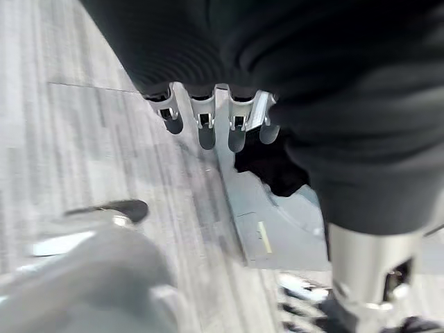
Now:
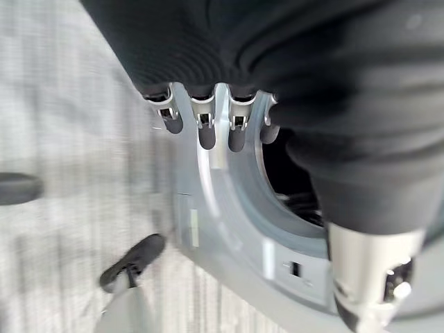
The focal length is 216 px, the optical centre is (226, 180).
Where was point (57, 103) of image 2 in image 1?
[141, 166]
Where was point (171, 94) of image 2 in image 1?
on the gripper
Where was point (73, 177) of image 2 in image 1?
[159, 219]
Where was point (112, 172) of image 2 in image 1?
[184, 210]
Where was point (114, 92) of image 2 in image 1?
[175, 151]
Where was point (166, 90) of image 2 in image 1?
on the gripper
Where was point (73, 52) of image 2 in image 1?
[145, 130]
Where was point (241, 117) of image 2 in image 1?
on the gripper
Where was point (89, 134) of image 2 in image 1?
[165, 184]
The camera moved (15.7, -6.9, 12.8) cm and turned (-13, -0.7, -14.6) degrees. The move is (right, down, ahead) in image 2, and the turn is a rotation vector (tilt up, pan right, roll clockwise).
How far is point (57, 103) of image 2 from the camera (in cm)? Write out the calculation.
In image 1: (141, 166)
Lens distortion: small
Corrected for the turn = (141, 166) rotated by (13, 0.7, 14.6) degrees = (153, 94)
Disparity in x = 153 − 57 = 96 px
Pixels from centre = 153 − 226 = -73 px
Depth = (focal length × move right − pixels from centre × move ahead) ÷ disparity = (216 × 15.7 − (-73) × 12.8) ÷ 96 = (3391.2 − (-934.4)) ÷ 96 = 4325.6 ÷ 96 = 45.1 cm
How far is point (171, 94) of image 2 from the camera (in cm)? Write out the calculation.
In image 1: it moves with the camera, so can't triangulate
Estimated depth ≈ 11.9 cm
